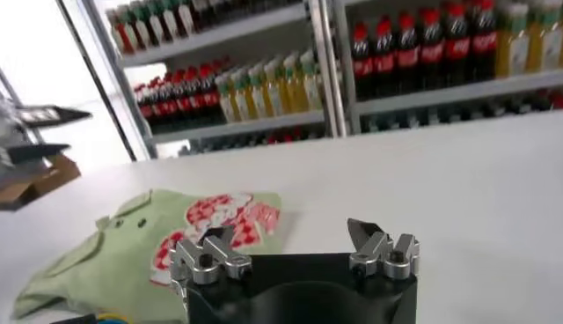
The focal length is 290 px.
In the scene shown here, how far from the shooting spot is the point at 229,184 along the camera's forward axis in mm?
541

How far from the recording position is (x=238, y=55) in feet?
4.600

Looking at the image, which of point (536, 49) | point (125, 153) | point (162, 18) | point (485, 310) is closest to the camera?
point (485, 310)

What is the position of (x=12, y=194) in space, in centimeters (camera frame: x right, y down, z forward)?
(-214.8, 22.4, 228.6)

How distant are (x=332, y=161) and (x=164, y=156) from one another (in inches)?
79.51

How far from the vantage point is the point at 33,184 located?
2326mm

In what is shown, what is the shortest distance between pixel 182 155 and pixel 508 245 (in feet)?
4.793

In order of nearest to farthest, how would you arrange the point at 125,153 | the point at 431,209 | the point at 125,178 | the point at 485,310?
1. the point at 485,310
2. the point at 431,209
3. the point at 125,178
4. the point at 125,153

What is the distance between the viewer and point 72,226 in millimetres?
545

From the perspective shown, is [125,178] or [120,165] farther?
[120,165]

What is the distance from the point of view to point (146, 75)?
200.2 centimetres

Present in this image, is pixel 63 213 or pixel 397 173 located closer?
pixel 397 173

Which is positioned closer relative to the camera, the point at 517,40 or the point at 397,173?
the point at 397,173

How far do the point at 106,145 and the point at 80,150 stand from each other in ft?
1.043

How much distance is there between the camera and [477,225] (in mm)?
306

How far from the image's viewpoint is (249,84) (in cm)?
115.8

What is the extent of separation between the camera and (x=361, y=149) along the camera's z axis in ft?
1.766

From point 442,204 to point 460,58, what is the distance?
2.429ft

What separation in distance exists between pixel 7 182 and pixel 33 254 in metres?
2.838

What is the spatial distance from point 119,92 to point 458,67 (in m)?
2.164

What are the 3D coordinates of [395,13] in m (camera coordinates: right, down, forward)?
(0.435, -0.597, 1.139)

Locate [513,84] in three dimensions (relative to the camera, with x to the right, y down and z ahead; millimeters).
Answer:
(683, -241, 864)

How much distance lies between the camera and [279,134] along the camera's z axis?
4.202 feet
